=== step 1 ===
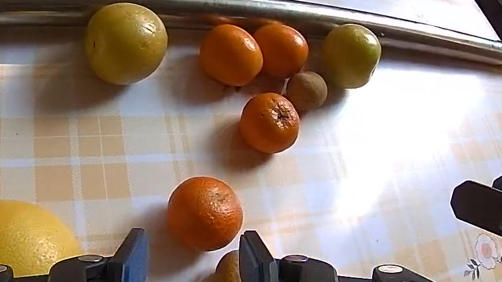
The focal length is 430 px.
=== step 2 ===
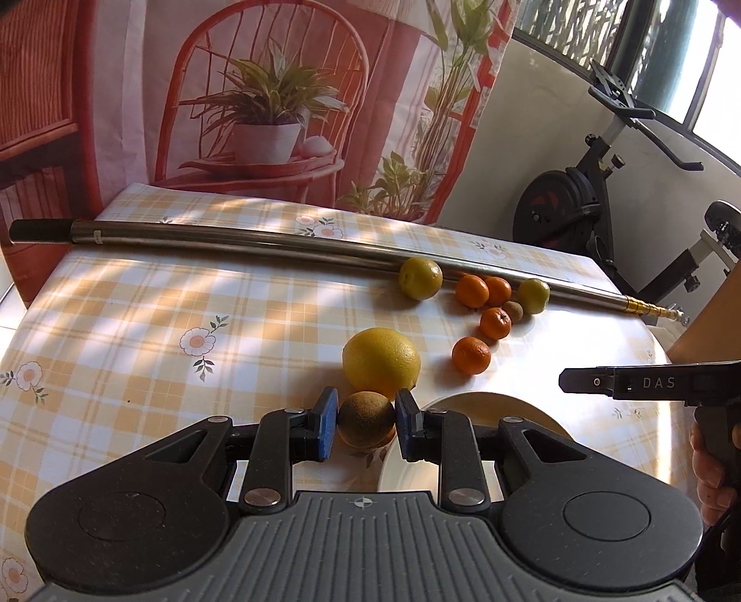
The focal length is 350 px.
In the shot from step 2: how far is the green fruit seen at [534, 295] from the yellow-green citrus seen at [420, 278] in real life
16.0cm.
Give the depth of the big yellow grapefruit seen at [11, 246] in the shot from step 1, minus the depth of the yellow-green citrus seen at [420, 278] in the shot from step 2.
-21.0cm.
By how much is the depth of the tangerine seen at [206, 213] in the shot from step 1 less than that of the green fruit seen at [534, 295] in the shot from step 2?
19.3cm.
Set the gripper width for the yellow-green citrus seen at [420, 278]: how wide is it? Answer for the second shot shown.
4.7cm.
